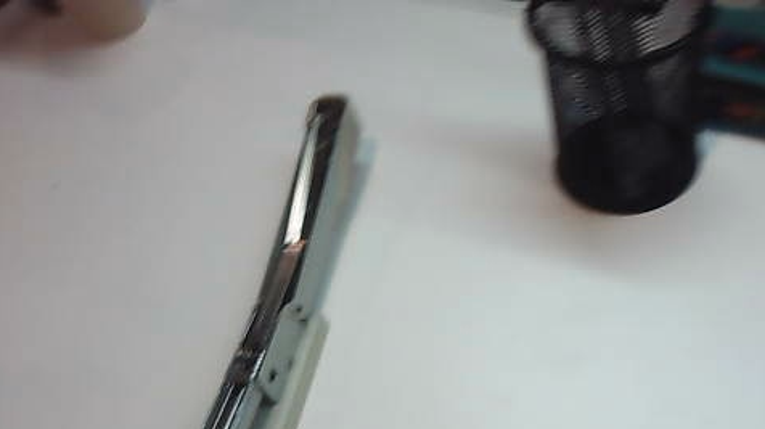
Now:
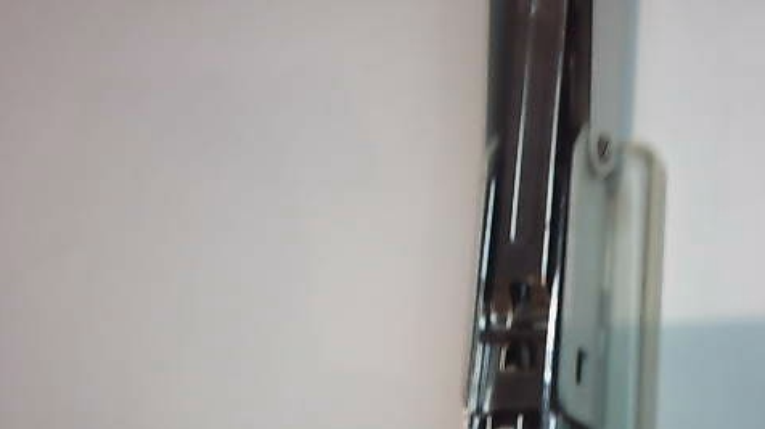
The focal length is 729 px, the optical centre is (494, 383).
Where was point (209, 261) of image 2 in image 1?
[129, 352]
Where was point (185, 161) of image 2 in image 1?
[123, 311]
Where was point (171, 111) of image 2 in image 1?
[118, 290]
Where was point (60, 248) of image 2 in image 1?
[40, 347]
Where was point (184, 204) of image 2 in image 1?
[119, 329]
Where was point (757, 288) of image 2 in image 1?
[356, 361]
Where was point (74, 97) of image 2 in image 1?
[61, 279]
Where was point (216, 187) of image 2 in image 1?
[138, 322]
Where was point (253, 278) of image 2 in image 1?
[151, 360]
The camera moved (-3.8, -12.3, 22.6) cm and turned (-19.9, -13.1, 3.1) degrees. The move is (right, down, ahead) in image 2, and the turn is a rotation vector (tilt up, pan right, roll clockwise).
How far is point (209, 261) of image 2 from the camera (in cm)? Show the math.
In image 1: (129, 352)
Lens distortion: small
Without the rotation = (129, 352) rotated by (19.9, 13.1, -3.1) degrees = (294, 113)
Parallax in y = 113 − 261 = -148 px
Pixels from centre = 113 − 383 = -270 px
Depth = (focal length × move down − pixels from centre × move ahead) ÷ parallax = (729 × (-12.3) − (-270) × 22.6) ÷ (-148) = (-8966.7 − (-6102)) ÷ (-148) = -2864.7 ÷ (-148) = 19.4 cm
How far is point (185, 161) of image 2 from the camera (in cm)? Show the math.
In image 1: (123, 311)
Lens distortion: small
Without the rotation = (123, 311) rotated by (19.9, 13.1, -3.1) degrees = (282, 70)
Parallax in x = 282 − 185 = 97 px
Pixels from centre = 282 − 494 = -212 px
Depth = (focal length × move right − pixels from centre × move ahead) ÷ parallax = (729 × (-3.8) − (-212) × 22.6) ÷ 97 = (-2770.2 − (-4791.2)) ÷ 97 = 2021 ÷ 97 = 20.8 cm
